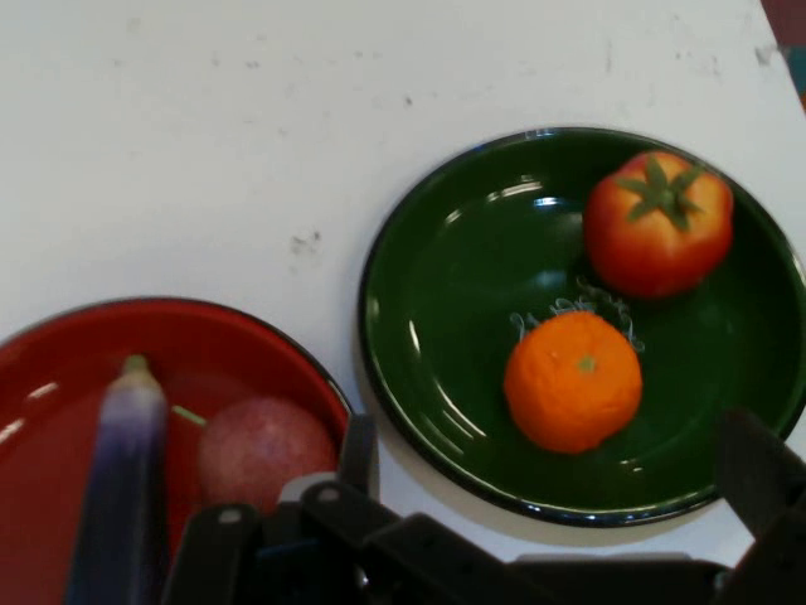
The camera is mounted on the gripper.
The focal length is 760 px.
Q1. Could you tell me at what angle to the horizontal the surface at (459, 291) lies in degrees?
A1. 4

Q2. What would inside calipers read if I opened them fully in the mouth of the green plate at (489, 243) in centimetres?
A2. 20.9

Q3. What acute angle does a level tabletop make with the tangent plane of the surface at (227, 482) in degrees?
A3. 32

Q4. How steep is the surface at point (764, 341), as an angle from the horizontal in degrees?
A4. 49

